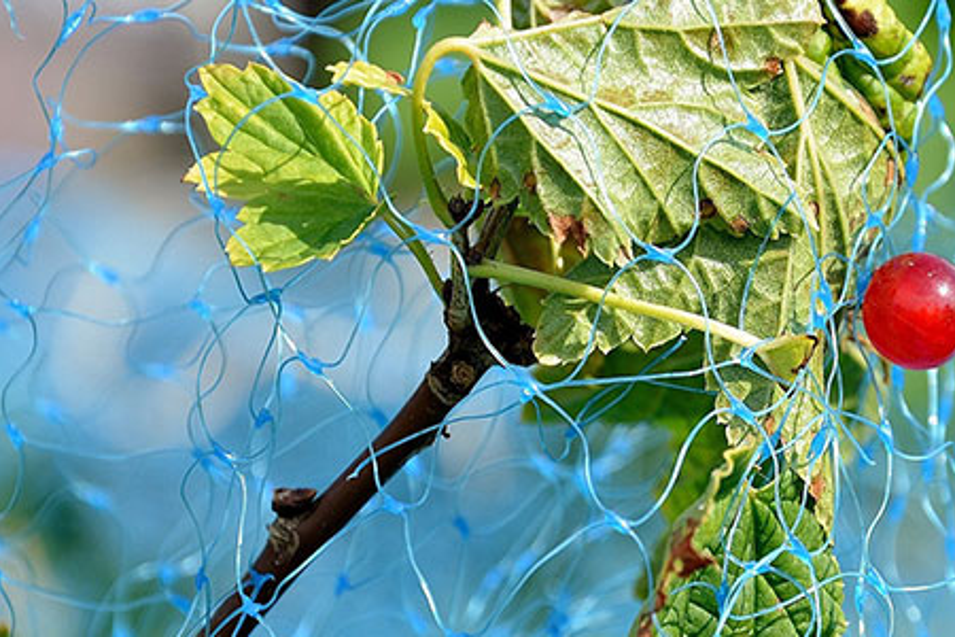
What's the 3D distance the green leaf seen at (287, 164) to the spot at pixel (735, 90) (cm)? 3.8 cm
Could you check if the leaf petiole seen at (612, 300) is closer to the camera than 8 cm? No
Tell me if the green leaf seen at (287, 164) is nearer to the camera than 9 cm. No
